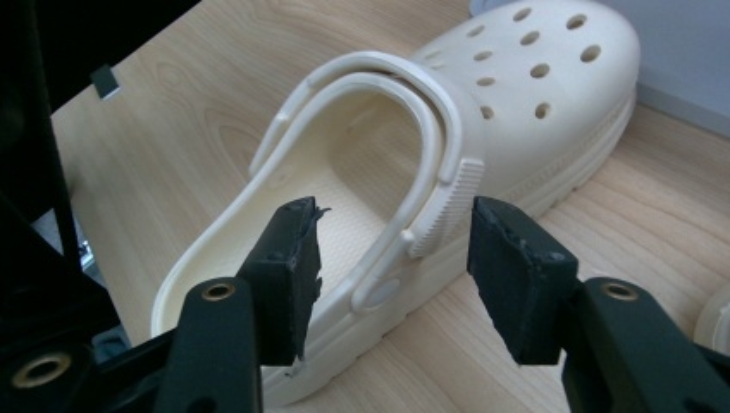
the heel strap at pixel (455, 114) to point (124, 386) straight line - 10 cm
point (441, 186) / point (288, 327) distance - 7 cm
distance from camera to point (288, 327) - 7 cm
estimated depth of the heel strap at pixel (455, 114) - 12 cm
